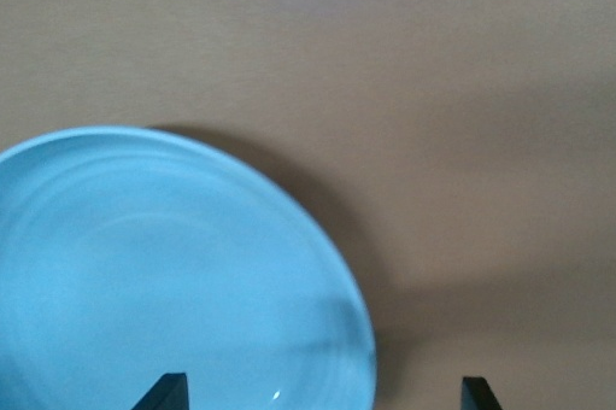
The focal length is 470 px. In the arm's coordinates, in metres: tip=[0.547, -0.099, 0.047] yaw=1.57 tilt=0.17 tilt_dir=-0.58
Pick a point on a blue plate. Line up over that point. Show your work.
Blue plate: at (153, 312)
Spot straight below the gripper: (342, 332)
Offset right in the picture ≈ -0.089 m
Offset up in the picture ≈ 0.003 m
Picture right, in the arm's axes = (cos(yaw), sin(yaw)) = (cos(1.57), sin(1.57)) = (0.001, 1.000)
Picture up, in the arm's axes = (-sin(yaw), cos(yaw)) = (-1.000, 0.001)
Move = offset right × picture right + offset up × picture up = -0.089 × (0.001, 1.000) + 0.003 × (-1.000, 0.001) = (-0.003, -0.089) m
New position = tip + move = (0.547, -0.099) + (-0.003, -0.089) = (0.544, -0.188) m
Length of the move = √((-0.003)² + (-0.089)²) = 0.089 m
Lined up to begin with (within 0.02 m)? 0.089 ≥ 0.02, so no
